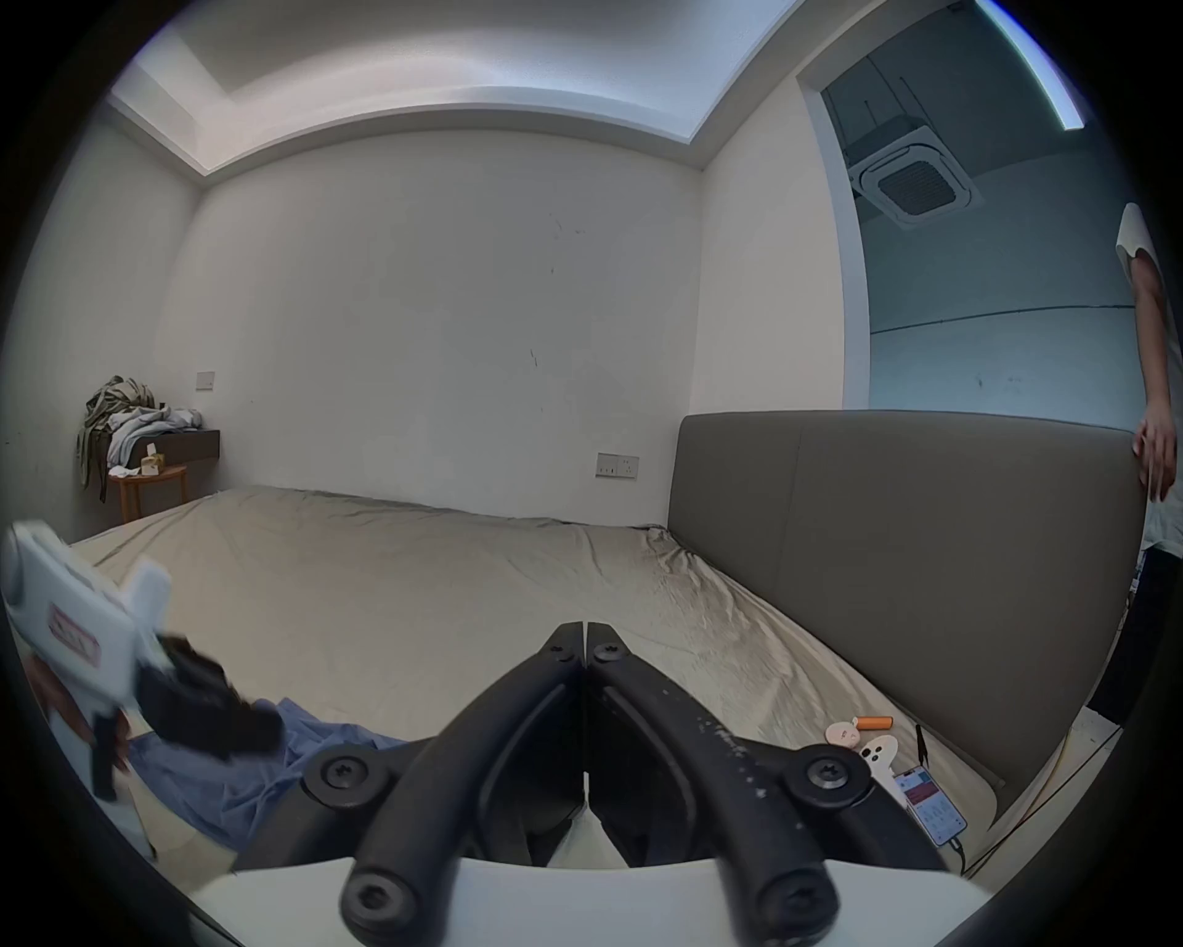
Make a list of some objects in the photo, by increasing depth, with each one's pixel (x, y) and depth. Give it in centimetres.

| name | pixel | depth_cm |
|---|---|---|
| pink round object | [844, 734] | 32.5 |
| white wall socket | [612, 465] | 146.0 |

